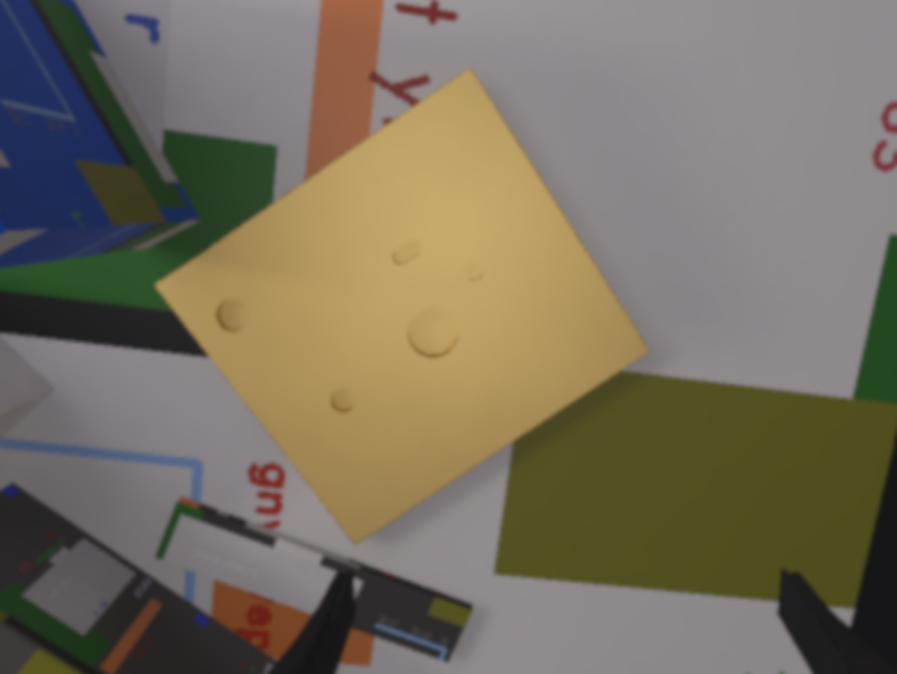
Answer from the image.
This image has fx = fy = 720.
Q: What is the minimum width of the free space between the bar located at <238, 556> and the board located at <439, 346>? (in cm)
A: 0.9
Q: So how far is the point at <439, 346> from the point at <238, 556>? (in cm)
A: 10.5
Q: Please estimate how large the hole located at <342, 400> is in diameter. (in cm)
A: 0.8
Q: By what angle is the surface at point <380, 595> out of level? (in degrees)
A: 0
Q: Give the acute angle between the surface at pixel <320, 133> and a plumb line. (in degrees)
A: 90
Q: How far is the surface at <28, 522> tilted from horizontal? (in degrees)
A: 90
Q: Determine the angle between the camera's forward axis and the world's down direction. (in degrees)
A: 10
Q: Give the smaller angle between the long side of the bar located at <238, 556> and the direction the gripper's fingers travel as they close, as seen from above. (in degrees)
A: 25
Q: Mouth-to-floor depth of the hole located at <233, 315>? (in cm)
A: 0.4
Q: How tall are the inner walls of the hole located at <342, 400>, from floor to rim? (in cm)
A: 0.4
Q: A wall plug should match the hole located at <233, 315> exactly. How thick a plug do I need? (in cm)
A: 1.1
